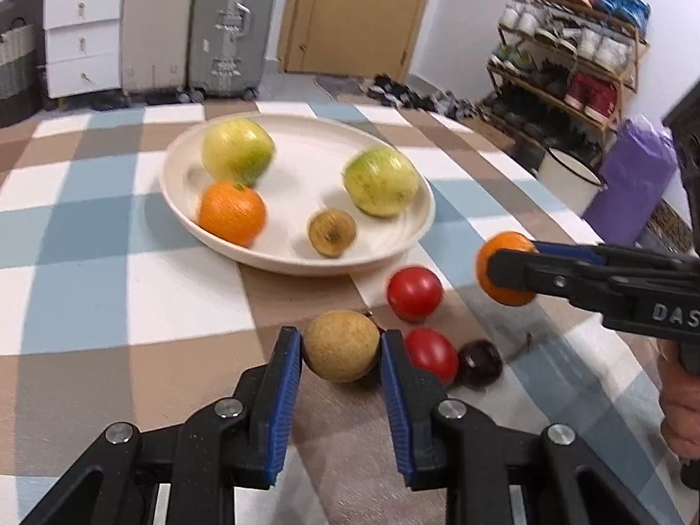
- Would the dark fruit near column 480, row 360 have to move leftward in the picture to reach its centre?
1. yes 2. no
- 1
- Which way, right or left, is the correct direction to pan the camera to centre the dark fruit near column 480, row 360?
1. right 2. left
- 1
